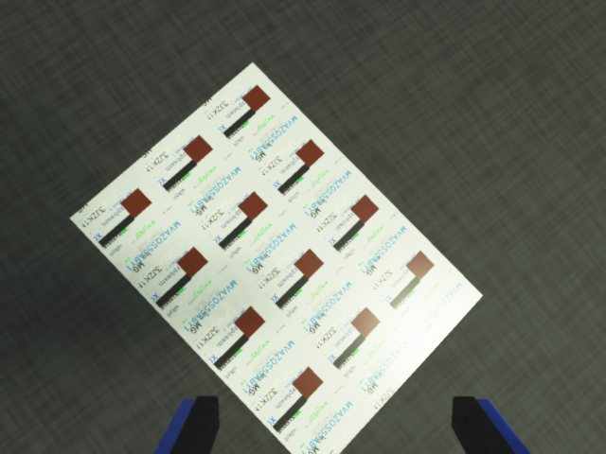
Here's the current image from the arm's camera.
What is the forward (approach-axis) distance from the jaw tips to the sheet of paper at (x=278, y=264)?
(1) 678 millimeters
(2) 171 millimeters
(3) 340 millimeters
(2) 171 millimeters
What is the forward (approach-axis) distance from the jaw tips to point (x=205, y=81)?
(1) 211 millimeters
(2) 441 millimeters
(1) 211 millimeters
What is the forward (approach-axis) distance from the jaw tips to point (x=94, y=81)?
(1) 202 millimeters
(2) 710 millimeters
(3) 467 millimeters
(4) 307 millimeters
(1) 202 millimeters
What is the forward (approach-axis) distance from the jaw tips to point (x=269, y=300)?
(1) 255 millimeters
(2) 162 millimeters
(2) 162 millimeters
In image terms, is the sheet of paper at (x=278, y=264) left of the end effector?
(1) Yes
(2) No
(1) Yes
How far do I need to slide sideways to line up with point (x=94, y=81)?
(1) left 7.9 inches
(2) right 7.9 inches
(1) left 7.9 inches
